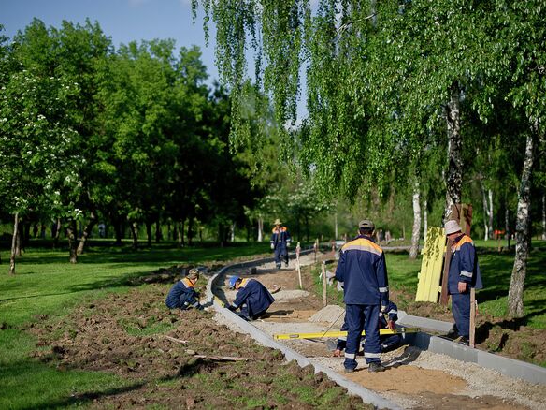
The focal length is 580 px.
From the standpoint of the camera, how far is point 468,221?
43.5 feet

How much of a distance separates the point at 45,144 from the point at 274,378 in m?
12.2

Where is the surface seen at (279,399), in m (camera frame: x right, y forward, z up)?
(0.07, 6.88, -2.29)

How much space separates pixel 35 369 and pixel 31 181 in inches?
399

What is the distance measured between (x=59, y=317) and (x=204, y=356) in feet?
21.0

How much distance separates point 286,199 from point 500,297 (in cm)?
3667

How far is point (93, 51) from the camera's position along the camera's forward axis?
33993 millimetres

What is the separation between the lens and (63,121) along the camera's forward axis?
19.9 meters

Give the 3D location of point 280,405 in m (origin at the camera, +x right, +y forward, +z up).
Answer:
(0.09, 6.59, -2.27)

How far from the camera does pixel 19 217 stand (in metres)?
28.2

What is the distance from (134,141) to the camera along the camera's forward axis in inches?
1301

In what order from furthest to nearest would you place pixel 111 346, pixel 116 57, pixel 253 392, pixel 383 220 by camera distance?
pixel 383 220 > pixel 116 57 > pixel 111 346 > pixel 253 392

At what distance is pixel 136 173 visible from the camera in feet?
122

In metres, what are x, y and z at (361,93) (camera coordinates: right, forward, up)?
(1.77, 11.69, 2.24)

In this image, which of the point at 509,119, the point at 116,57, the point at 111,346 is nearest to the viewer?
the point at 111,346

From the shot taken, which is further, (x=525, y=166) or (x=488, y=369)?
(x=525, y=166)

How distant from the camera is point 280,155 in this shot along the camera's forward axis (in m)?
15.0

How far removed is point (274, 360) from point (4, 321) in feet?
23.7

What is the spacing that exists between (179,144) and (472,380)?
37736 mm

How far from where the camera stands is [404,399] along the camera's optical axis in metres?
6.84

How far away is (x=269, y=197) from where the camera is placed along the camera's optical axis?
51687 mm

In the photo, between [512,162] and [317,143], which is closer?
[317,143]

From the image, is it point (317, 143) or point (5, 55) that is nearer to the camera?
point (317, 143)
